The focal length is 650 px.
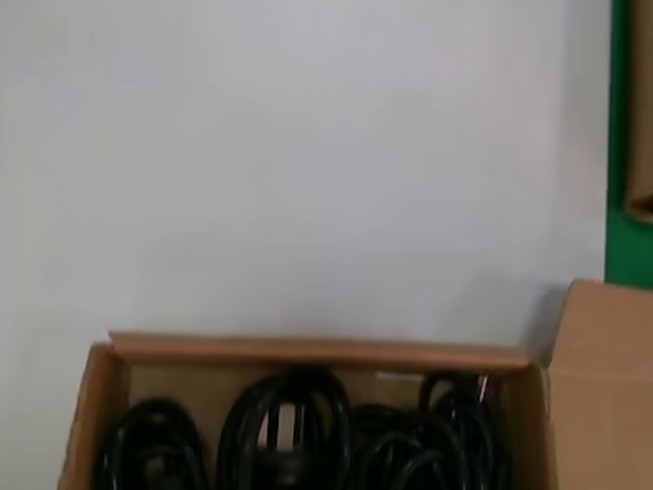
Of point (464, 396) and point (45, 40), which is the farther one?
point (45, 40)

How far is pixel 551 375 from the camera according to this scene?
271mm

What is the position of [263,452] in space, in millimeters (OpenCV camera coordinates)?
(-25, 84, 258)

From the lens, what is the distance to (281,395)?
10.67 inches

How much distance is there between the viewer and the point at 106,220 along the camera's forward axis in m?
0.319

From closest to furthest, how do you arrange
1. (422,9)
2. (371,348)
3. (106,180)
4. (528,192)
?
(371,348) → (106,180) → (528,192) → (422,9)

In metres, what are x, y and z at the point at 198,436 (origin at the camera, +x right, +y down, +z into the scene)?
(-0.056, 0.085, 0.284)

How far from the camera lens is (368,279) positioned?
0.326m

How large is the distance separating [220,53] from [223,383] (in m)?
0.174

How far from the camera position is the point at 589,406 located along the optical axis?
0.908 feet

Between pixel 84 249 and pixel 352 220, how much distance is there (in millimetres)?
131

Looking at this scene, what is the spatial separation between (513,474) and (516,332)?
7.8 cm

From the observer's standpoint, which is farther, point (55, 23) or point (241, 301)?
point (55, 23)

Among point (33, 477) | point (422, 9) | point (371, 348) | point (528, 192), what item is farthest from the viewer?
point (422, 9)

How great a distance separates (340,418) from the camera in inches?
10.70

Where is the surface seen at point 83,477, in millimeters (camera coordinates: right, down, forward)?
(-94, 90, 250)

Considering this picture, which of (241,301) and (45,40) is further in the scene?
(45,40)

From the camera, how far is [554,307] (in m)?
0.334

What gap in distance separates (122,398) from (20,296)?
0.230ft

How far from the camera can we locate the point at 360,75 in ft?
1.175

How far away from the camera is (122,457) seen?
260mm

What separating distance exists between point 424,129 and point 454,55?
5.2 cm

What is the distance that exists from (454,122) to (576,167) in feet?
0.243
